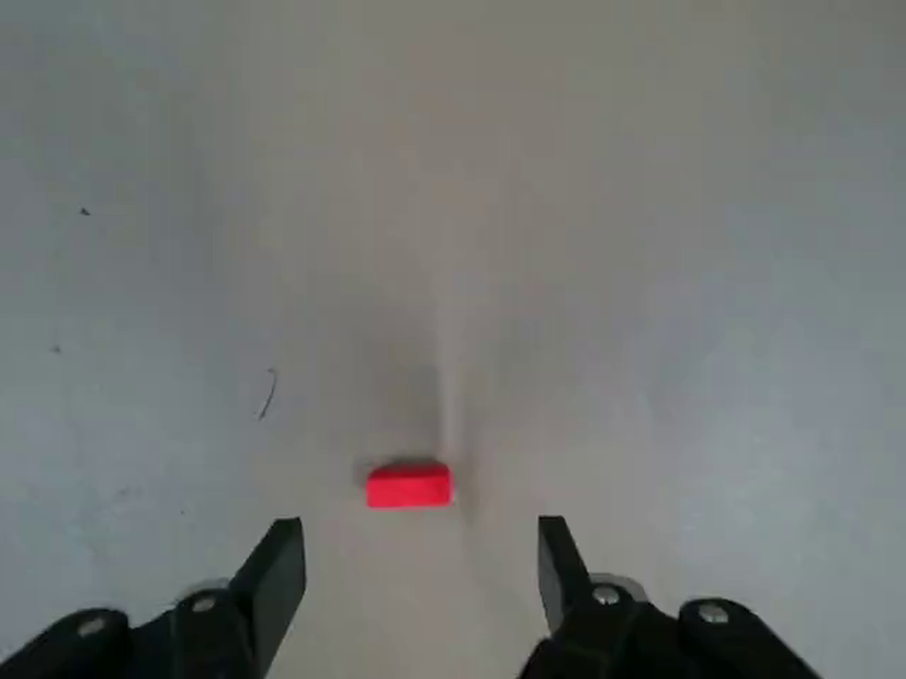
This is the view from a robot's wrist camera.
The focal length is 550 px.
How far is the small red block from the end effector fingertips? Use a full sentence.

The straight-line distance between the gripper tips and the small red block is 1.9 inches.

